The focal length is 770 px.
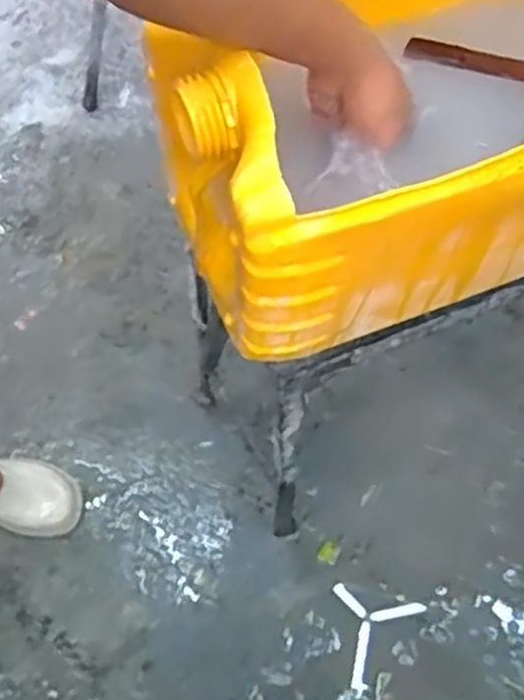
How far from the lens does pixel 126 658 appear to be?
3.670ft

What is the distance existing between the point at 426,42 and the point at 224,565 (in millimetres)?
807

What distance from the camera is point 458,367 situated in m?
1.276

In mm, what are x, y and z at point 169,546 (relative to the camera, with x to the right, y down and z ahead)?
(-143, 286, 1176)

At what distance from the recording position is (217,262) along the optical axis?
2.093 feet

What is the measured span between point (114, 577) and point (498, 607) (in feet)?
1.790

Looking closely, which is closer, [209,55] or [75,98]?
[209,55]

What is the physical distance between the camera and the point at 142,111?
1.581m

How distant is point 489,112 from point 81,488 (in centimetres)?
83.4

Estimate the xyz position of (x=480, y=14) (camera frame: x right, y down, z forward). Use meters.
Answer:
(0.192, -0.298, 0.665)

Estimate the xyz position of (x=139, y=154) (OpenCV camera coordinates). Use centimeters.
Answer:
(-25.5, -40.7, 152.6)

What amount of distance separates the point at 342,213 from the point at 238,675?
0.846 metres

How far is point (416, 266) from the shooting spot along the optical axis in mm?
550

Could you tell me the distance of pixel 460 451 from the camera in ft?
4.103

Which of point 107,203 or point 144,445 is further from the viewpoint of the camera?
point 107,203

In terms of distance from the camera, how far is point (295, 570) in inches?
46.73

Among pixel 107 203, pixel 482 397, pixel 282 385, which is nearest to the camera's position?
pixel 282 385

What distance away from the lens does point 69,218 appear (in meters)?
1.457

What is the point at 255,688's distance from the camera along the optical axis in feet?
3.676

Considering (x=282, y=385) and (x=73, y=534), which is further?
(x=73, y=534)

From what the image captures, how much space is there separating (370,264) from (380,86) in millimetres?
128

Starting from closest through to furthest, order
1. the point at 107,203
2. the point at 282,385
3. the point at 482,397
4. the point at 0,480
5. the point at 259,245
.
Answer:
the point at 259,245 → the point at 282,385 → the point at 0,480 → the point at 482,397 → the point at 107,203

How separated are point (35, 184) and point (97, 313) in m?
0.344
